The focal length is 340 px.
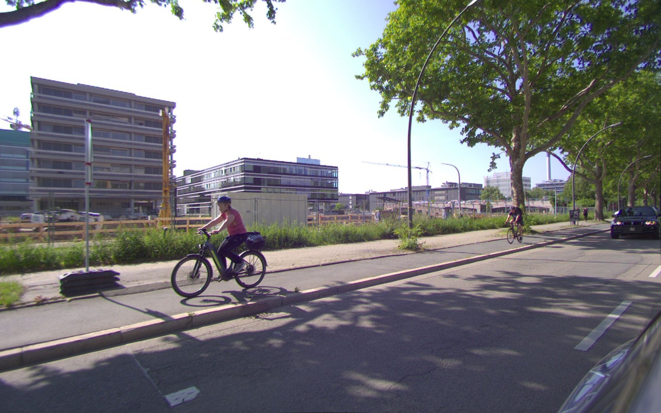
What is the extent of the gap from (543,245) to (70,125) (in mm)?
86390

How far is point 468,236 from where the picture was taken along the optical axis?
18.4 metres

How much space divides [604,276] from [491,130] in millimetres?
14737

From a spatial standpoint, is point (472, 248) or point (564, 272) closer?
point (564, 272)

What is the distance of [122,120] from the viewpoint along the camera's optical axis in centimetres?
7865

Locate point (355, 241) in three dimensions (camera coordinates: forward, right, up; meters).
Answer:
(15.36, 1.34, -1.69)

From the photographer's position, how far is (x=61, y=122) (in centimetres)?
7050

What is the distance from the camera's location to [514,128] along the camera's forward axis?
21598 mm

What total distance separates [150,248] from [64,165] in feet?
260

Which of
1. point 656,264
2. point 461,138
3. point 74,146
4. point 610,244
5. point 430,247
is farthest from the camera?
point 74,146

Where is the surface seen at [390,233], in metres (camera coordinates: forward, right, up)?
(17.23, 3.25, -1.52)

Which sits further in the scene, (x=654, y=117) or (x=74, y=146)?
(x=74, y=146)

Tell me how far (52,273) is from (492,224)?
25.8m

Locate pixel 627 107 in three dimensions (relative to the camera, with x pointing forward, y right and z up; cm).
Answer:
(3097, 2728, 826)

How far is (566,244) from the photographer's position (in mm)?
15515

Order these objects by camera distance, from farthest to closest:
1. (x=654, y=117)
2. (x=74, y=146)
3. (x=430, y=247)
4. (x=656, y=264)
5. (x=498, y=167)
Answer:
1. (x=74, y=146)
2. (x=654, y=117)
3. (x=498, y=167)
4. (x=430, y=247)
5. (x=656, y=264)

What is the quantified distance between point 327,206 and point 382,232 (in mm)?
3017

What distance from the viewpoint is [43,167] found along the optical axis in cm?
6962

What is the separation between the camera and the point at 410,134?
13.5m

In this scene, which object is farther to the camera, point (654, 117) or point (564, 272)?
point (654, 117)

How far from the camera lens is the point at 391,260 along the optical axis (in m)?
10.2

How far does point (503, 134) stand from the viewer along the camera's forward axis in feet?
76.0

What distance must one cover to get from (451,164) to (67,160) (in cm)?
7800
